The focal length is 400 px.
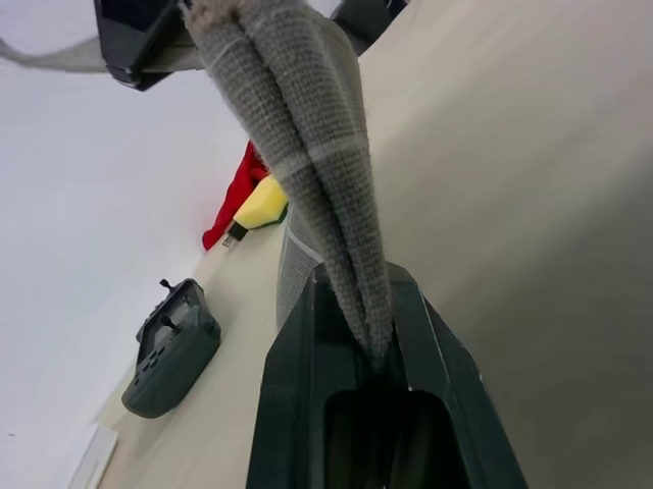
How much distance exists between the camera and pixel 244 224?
505 millimetres

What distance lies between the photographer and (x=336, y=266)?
6.2 cm

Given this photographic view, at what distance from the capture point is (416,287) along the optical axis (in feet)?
0.25

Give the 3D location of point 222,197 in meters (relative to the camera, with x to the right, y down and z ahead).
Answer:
(-0.186, -0.088, 0.722)

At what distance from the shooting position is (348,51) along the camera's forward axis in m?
0.07

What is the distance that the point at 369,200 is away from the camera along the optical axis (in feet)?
0.20

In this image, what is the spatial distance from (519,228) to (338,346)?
0.369ft

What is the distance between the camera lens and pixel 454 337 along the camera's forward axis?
0.07 meters

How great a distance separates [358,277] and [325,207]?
0.01m

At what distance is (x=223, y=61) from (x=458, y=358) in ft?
0.19

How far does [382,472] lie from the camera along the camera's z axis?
6.5 centimetres

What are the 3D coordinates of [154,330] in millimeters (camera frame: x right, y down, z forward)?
(-185, 91, 430)

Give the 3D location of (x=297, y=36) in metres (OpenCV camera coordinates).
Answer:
(-0.004, -0.030, 0.057)

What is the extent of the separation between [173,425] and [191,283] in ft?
0.53

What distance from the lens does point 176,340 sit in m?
0.35

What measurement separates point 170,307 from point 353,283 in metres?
0.43

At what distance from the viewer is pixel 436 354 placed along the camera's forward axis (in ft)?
0.20

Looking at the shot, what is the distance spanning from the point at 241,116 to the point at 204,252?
2.161 feet
